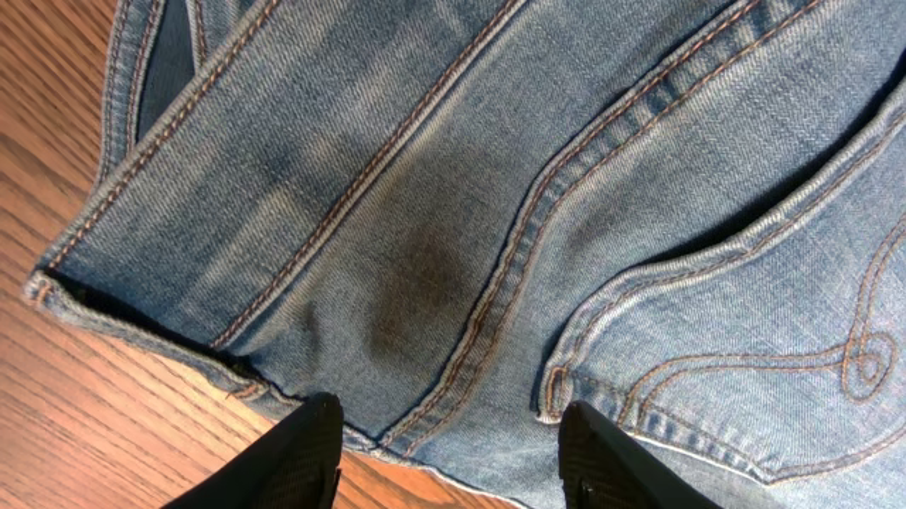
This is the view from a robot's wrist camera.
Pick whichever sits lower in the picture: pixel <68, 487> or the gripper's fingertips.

pixel <68, 487>

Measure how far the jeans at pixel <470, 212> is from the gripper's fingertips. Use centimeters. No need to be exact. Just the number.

6

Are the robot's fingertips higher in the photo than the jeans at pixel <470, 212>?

no

